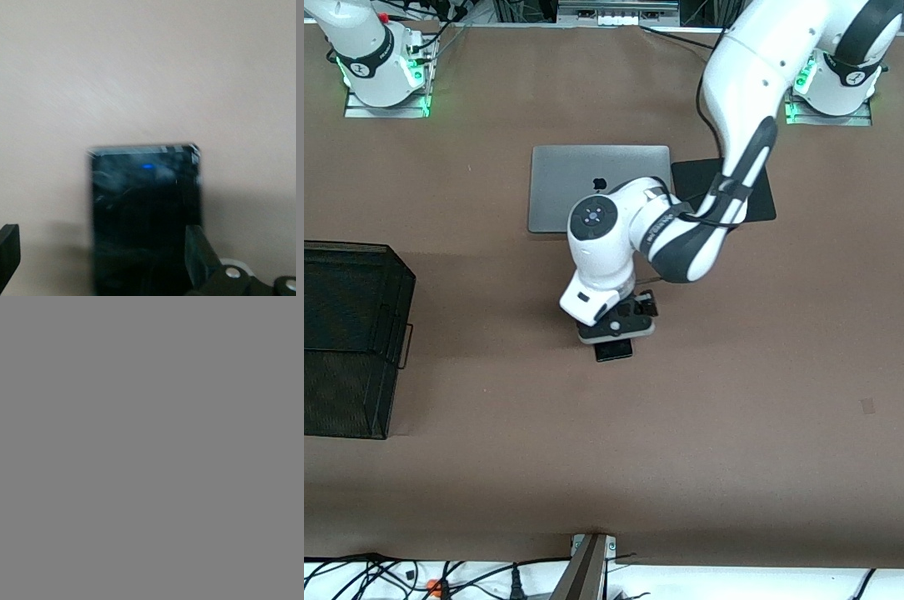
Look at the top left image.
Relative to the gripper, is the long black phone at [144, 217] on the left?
No.
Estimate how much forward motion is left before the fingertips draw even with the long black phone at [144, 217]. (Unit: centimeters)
2.2 cm.
